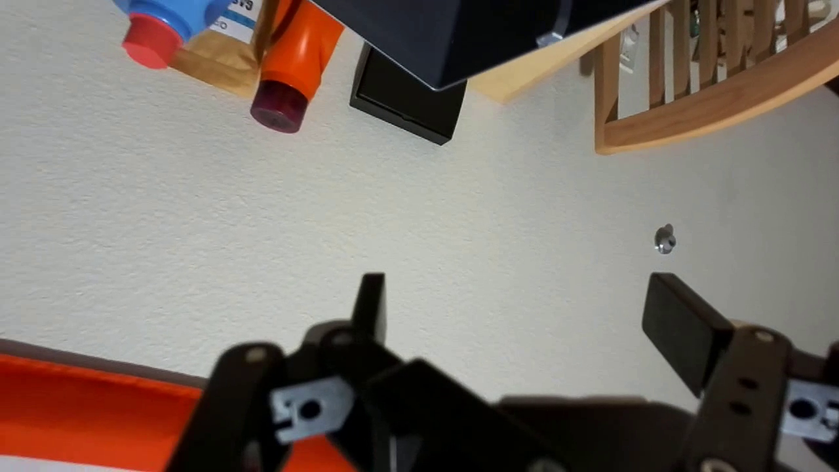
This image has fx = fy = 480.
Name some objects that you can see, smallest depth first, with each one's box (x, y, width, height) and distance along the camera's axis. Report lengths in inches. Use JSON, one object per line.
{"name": "blue bottle", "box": [114, 0, 117, 69], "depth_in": 21.1}
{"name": "orange bottle", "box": [250, 0, 93, 133], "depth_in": 25.3}
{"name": "brown paper bag", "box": [170, 0, 110, 99], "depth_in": 29.8}
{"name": "black box", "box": [349, 44, 117, 101], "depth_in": 34.4}
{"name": "small metal knob", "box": [654, 224, 22, 31], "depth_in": 47.2}

